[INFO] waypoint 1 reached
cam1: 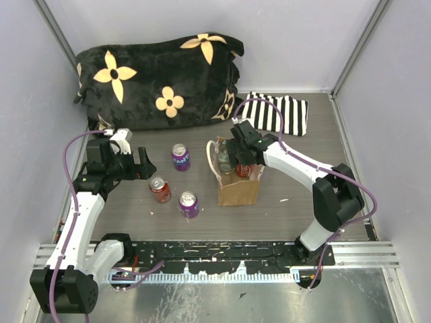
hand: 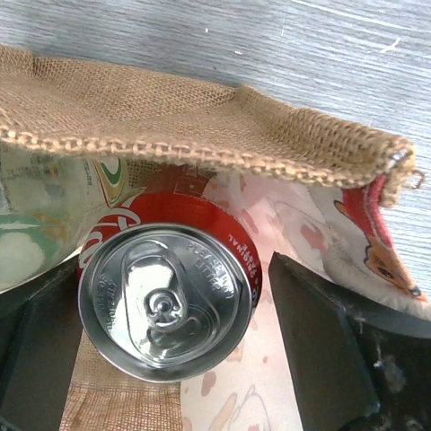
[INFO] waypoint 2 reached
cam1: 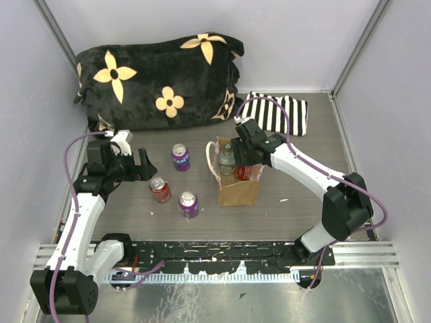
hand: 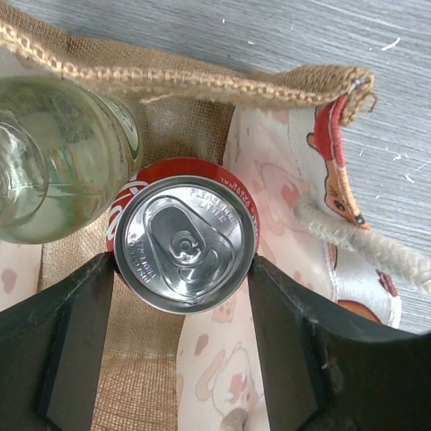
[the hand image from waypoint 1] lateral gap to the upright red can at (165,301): left: 0.4 centimeters
